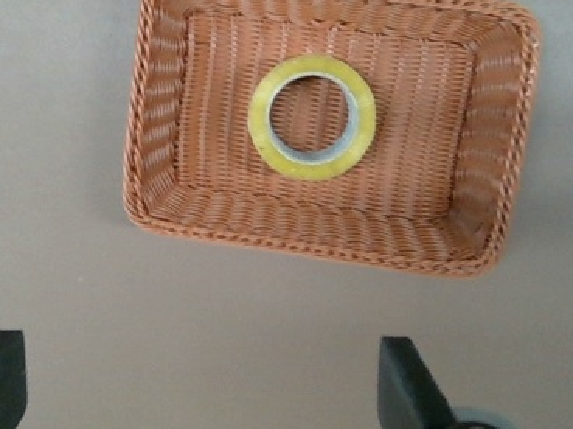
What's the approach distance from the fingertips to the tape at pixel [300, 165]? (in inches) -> 14.9 inches
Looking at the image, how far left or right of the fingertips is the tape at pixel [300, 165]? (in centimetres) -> Right 6.3 centimetres
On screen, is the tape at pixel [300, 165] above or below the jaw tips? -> Above
